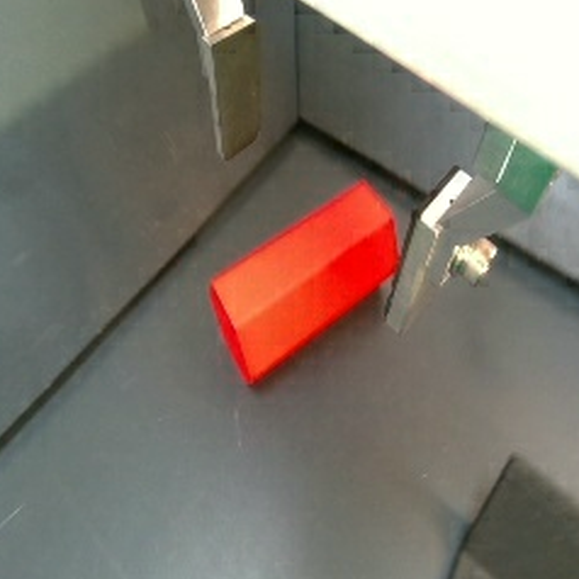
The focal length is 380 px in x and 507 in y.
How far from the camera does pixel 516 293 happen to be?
242 mm

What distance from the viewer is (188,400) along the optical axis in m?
0.214

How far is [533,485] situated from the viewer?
15.5 cm

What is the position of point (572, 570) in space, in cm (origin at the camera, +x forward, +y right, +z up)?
(15.2, 11.3, -8.4)

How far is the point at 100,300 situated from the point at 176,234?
0.184ft

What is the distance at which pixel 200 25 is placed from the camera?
140 millimetres

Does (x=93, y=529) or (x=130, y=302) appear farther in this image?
(x=130, y=302)

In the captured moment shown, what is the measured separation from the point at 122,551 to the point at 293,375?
0.351 feet

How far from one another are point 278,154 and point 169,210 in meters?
0.100

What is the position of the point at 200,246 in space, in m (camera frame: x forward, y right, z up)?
(0.265, -0.062, 0.022)

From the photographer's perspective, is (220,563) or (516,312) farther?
(516,312)

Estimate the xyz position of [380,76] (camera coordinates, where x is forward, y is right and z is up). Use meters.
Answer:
(0.282, 0.068, 0.118)

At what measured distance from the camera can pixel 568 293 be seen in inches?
9.52

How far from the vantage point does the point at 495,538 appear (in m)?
0.164

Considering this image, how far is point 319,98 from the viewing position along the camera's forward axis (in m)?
0.305

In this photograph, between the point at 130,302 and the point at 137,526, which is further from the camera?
the point at 130,302

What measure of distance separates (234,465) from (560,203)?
0.228m

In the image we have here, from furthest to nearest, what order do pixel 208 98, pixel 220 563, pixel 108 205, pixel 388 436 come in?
pixel 208 98 > pixel 108 205 > pixel 388 436 > pixel 220 563

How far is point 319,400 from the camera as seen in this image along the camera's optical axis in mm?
212

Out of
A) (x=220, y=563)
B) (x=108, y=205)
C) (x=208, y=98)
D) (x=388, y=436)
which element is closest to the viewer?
(x=220, y=563)

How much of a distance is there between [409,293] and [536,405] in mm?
140

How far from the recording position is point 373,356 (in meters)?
0.224

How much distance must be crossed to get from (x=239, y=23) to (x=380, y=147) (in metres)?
0.164
